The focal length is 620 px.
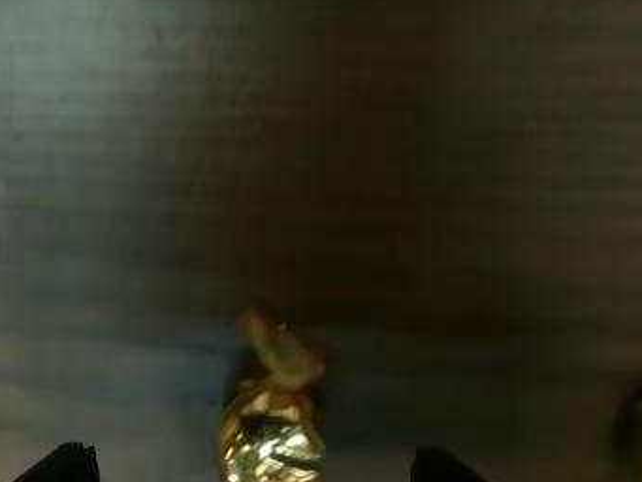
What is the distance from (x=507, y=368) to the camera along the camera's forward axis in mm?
124

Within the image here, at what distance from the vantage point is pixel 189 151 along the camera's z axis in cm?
10.6

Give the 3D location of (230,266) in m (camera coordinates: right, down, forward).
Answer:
(-0.017, 0.005, 0.113)

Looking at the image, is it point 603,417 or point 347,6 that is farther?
point 603,417

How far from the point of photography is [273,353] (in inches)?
4.52

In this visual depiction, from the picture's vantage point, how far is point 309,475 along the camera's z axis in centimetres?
11.5

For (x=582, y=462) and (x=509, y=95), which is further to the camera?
(x=582, y=462)

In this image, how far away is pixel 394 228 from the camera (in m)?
0.114

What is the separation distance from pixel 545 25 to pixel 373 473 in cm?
9.1

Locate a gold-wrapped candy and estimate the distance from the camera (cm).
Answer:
(270, 441), 11.2 cm

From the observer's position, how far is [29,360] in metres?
0.116

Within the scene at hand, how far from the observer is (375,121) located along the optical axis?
10.9 cm

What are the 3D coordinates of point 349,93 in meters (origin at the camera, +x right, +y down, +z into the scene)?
(0.005, -0.025, 0.107)

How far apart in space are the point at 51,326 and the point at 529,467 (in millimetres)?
101

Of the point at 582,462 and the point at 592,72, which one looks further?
the point at 582,462

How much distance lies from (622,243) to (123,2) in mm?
98

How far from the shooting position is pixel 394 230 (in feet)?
0.375

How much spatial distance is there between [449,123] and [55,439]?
0.324 ft
